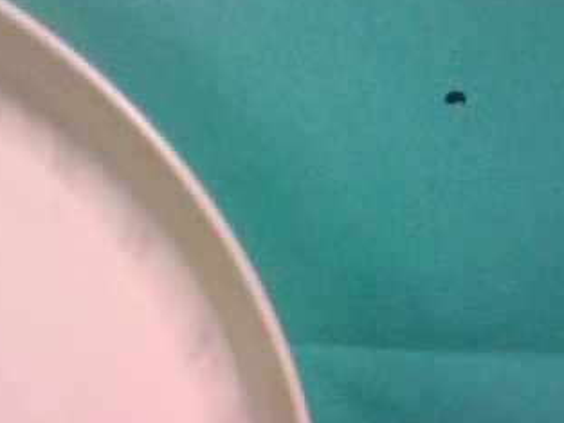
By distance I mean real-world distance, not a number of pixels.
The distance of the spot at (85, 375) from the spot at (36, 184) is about 3.4 centimeters.
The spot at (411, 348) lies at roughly 16.6 centimeters from the camera.
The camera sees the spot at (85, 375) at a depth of 15.2 centimeters.
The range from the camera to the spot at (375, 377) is 16.5 centimeters.
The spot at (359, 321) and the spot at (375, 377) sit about 1.1 centimeters from each other.
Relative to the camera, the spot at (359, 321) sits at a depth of 16.6 centimeters.
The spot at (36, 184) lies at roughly 15.4 centimeters from the camera.
